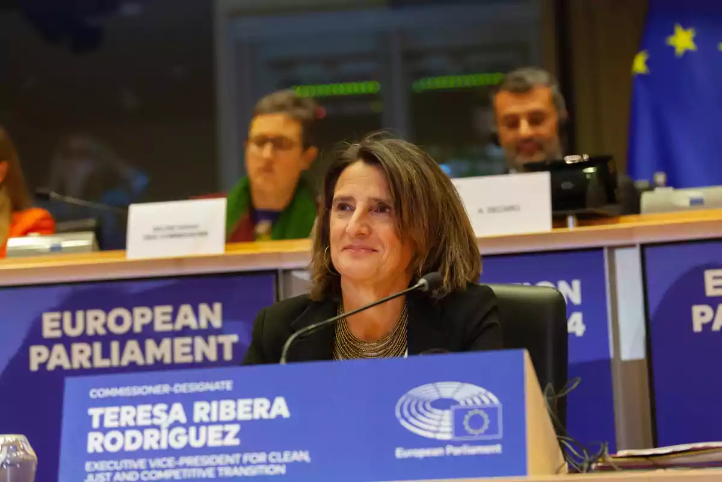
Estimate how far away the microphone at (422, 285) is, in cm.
332.5
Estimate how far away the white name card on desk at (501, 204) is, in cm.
589.3
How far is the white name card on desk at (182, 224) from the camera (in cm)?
618.6
